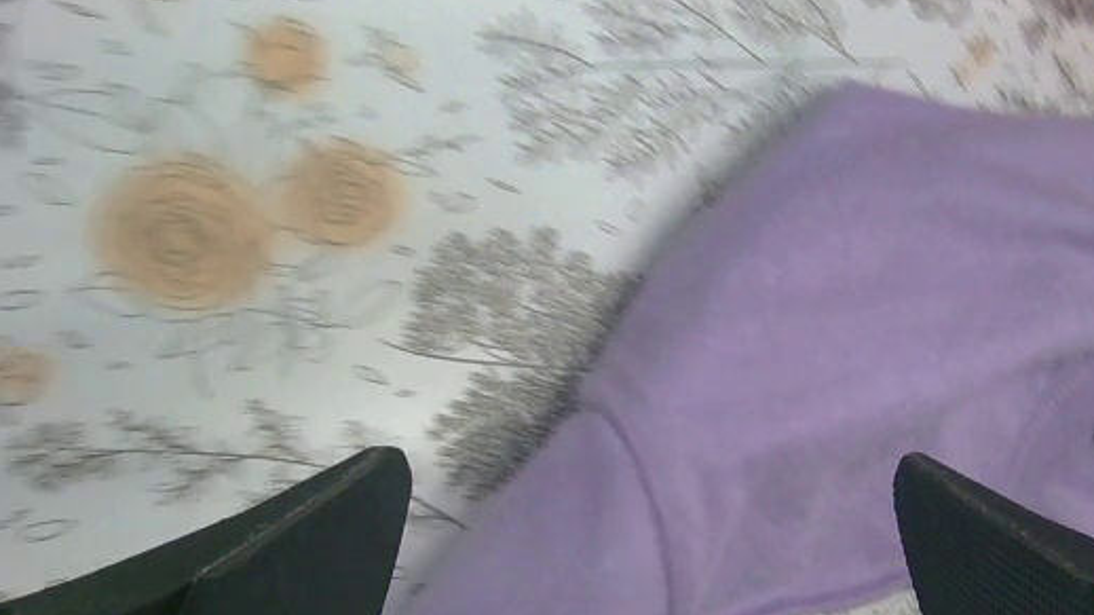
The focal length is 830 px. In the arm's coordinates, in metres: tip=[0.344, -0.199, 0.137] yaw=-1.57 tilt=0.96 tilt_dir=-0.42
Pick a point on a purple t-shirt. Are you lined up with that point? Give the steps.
Purple t-shirt: at (1014, 299)
Going straight down, the gripper lands at: (457, 418)
Error right in the picture ≈ 0.178 m
Error up in the picture ≈ 0.038 m
Picture right, in the arm's axes = (cos(yaw), sin(yaw)) = (cos(-1.57), sin(-1.57)) = (0.001, -1.000)
Picture up, in the arm's axes = (-sin(yaw), cos(yaw)) = (1.000, 0.001)
Move = error right × picture right + error up × picture up = 0.178 × (0.001, -1.000) + 0.038 × (1.000, 0.001) = (0.038, -0.178) m
Goal = tip + move = (0.344, -0.199) + (0.038, -0.178) = (0.382, -0.377) m
Length of the move = √(0.038² + (-0.178)²) = 0.182 m
Lined up (within 0.02 m)? 0.182 ≥ 0.02, so no
